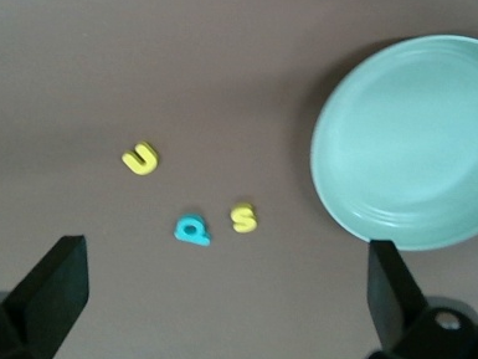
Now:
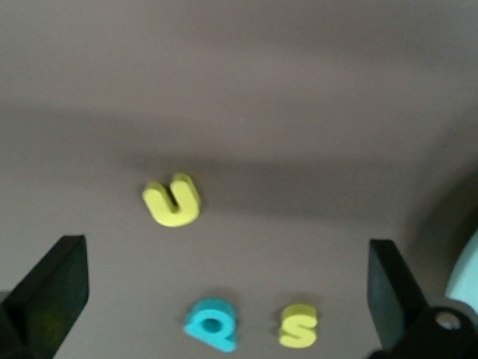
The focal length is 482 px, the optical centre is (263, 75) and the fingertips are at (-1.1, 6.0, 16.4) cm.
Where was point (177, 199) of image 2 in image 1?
[142, 157]
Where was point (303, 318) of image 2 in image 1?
[244, 211]
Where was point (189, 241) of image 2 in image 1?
[159, 180]
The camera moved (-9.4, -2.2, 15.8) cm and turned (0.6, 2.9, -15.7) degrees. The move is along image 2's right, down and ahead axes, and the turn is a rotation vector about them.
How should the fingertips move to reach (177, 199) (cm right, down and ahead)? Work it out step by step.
In image 1: (142, 157)
Lens distortion: small
With the camera's turn undone = (142, 157) rotated by (-0.6, -2.9, 15.7) degrees = (97, 124)
Parallax in x = 97 - 177 = -80 px
Pixels from centre = 97 - 263 = -166 px
Depth = (focal length * move right - pixels from centre * move ahead) / parallax = (482 * (-9.4) - (-166) * 15.8) / (-80) = (-4530.8 - (-2622.8)) / (-80) = -1908 / (-80) = 23.9 cm
Right of the camera = (x - centre x) * depth / focal length = (177 - 263) * 23.9 / 482 = -4.3 cm
Down from the camera = (y - centre y) * depth / focal length = (199 - 75) * 23.9 / 482 = 6.1 cm
From the fingertips = (right, down, depth) - fingertips = (-4.3, 6.1, 23.9) - (-1.1, 6.0, 16.4) = (-3.2, 0.1, 7.5) cm
Between the fingers? no
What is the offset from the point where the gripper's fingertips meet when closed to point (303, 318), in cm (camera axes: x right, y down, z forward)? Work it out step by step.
In image 1: (244, 211)
Lens distortion: small
With the camera's turn undone = (244, 211) rotated by (-0.6, -2.9, 15.7) degrees = (183, 203)
Parallax in x = 183 - 303 = -120 px
Pixels from centre = 183 - 263 = -80 px
Depth = (focal length * move right - pixels from centre * move ahead) / parallax = (482 * (-9.4) - (-80) * 15.8) / (-120) = (-4530.8 - (-1264)) / (-120) = -3266.8 / (-120) = 27.2 cm
Right of the camera ~ 2.3 cm
Down from the camera ~ 13.9 cm
From the fingertips = (right, down, depth) - fingertips = (2.3, 13.9, 27.2) - (-1.1, 6.0, 16.4) = (3.4, 7.9, 10.8) cm
Between the fingers? no
